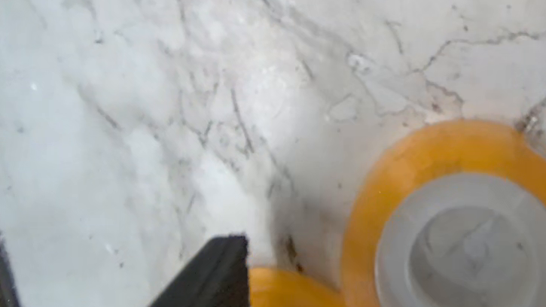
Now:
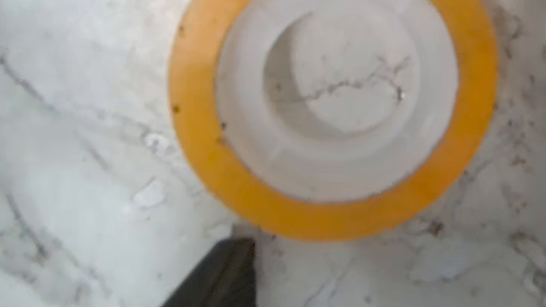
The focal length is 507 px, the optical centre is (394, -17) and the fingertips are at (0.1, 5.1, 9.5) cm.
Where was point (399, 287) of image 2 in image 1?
out of view
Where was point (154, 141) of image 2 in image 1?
[355, 61]
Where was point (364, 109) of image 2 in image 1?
[539, 60]
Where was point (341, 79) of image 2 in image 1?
[521, 29]
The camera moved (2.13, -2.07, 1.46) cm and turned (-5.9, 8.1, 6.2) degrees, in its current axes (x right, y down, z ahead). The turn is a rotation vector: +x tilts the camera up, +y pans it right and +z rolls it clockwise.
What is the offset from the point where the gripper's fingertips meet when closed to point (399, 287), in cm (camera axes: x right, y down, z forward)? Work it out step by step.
Match in image 1: out of view, so can't triangulate
Depth by eye ≈ 10.1 cm
Right of the camera ≈ 0.1 cm
Down from the camera ≈ 5.7 cm
Offset = (right, down, depth) - fingertips = (0.1, 5.7, 10.1) - (0.1, 5.1, 9.5) = (0.0, 0.6, 0.6) cm
Between the fingers? yes
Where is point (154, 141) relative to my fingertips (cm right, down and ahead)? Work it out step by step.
Match in image 1: (355, 61)
Lens distortion: small
Corrected for the turn = (355, 61) rotated by (5.9, -8.1, -6.2) degrees = (289, 17)
Parallax in x = 289 - 154 = 135 px
Pixels from centre = 289 - 394 = -105 px
Depth = (focal length · move right - pixels from centre · move ahead) / parallax = (507 · 2.13 - (-105) · 1.46) / 135 = (1079.91 - (-153.3)) / 135 = 1233.21 / 135 = 9.1 cm
Right of the camera = (x - centre x) · depth / focal length = (154 - 394) · 9.1 / 507 = -4.3 cm
Down from the camera = (y - centre y) · depth / focal length = (141 - (-17)) · 9.1 / 507 = 2.8 cm
Offset = (right, down, depth) - fingertips = (-4.3, 2.8, 9.1) - (0.1, 5.1, 9.5) = (-4.4, -2.3, -0.4) cm
Between the fingers? no
